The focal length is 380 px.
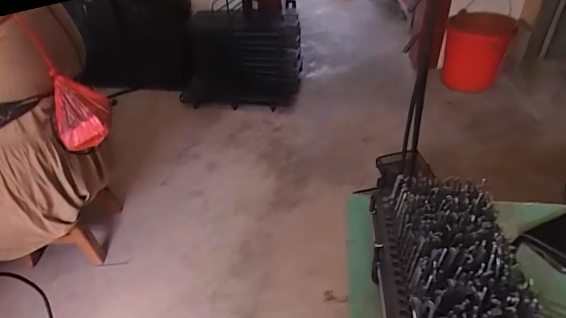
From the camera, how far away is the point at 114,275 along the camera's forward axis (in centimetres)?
130.5

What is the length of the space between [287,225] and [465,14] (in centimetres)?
165.5

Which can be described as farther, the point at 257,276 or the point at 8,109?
the point at 257,276

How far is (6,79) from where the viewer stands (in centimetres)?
97.0

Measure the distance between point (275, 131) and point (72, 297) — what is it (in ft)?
3.861

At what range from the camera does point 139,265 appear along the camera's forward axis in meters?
1.317

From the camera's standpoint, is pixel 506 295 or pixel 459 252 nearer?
pixel 506 295

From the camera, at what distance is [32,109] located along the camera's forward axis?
1.038m

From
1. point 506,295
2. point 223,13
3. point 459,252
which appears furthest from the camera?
point 223,13

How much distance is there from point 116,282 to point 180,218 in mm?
305

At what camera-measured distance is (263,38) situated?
2.041 metres

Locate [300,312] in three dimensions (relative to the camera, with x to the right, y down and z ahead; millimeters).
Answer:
(54, 462, 1132)

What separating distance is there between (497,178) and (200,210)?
130.4 centimetres

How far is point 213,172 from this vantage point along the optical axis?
1.755 m

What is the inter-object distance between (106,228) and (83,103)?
0.609 meters

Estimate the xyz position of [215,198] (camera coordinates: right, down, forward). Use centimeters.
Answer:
(-28.7, 17.0, 160.8)

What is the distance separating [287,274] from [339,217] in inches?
13.59

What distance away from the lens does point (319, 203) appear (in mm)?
1548

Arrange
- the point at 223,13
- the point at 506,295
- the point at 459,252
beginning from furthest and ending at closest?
the point at 223,13
the point at 459,252
the point at 506,295

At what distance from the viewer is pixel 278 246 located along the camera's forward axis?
4.411 ft

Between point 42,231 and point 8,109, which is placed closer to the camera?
point 8,109

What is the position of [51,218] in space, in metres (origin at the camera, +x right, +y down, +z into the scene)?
(-0.688, 0.176, 1.121)

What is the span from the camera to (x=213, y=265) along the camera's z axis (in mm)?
1324
